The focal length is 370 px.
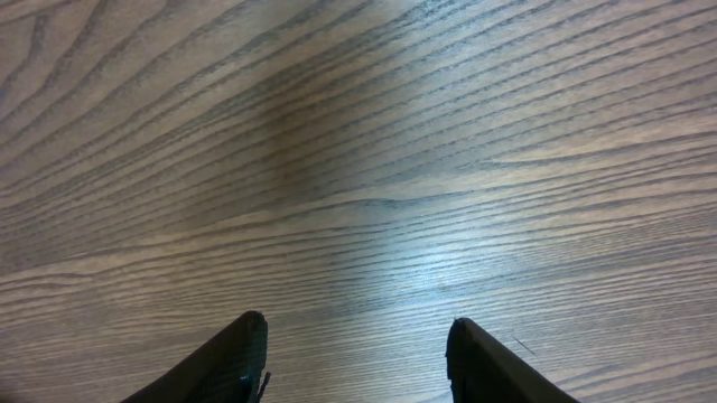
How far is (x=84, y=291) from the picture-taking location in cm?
23.1

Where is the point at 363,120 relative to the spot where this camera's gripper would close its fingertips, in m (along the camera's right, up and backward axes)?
(0.003, 0.074, -0.085)

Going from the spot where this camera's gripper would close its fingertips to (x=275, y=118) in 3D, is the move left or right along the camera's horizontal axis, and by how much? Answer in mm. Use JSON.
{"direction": "left", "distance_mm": 41}

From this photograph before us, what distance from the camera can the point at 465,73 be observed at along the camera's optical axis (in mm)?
169

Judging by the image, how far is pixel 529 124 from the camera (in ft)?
0.58

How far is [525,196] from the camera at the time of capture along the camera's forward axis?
7.63 inches

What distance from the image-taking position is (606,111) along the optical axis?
17.4 cm

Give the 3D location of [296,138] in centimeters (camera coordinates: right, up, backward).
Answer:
(-3.2, 3.3, -18.5)

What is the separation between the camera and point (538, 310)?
0.23 m

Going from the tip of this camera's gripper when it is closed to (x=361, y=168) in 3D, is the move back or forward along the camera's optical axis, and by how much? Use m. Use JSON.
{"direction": "forward", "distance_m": 0.095}

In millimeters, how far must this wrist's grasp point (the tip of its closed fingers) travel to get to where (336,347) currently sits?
162

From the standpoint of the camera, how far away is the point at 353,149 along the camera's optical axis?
0.19m

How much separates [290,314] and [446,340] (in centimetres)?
10.3

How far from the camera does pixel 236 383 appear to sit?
77 millimetres

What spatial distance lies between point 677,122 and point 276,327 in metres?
0.25

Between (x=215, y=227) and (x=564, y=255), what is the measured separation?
20.1 cm

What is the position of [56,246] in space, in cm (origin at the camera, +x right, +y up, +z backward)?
(-18.3, -2.7, -21.7)

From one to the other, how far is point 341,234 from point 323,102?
7.4 centimetres

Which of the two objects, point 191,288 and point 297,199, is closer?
point 297,199

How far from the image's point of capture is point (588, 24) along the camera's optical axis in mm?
159

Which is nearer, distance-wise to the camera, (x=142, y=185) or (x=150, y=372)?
(x=142, y=185)

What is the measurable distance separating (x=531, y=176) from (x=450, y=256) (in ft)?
0.20

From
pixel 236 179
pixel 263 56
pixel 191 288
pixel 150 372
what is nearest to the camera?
pixel 263 56

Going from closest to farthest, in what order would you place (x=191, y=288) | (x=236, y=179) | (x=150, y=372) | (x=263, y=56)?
(x=263, y=56), (x=236, y=179), (x=191, y=288), (x=150, y=372)

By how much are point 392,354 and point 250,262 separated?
11.3cm

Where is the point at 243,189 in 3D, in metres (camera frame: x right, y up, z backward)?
(-0.063, 0.007, -0.198)

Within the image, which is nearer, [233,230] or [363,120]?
[363,120]
